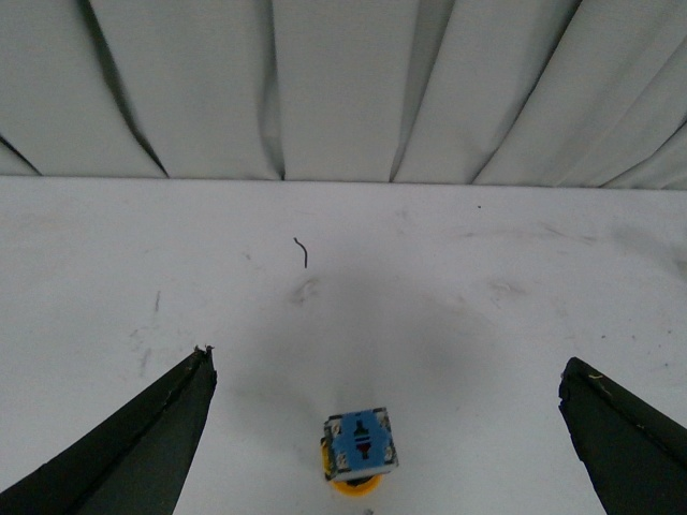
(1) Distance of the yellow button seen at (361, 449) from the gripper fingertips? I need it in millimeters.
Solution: 142 millimeters
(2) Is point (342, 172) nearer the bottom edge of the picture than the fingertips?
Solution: no
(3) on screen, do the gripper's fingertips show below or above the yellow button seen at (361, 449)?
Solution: above
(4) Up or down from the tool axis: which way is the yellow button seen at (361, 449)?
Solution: down
